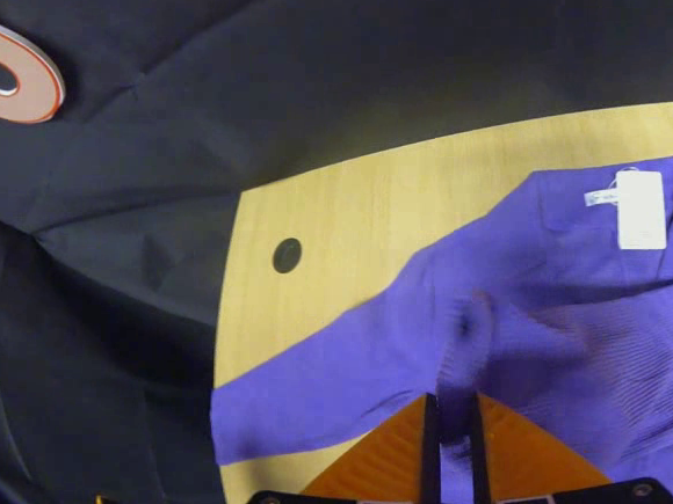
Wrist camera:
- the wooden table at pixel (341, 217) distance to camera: 0.496 metres
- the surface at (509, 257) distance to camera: 0.333 metres
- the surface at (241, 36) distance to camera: 0.244 metres
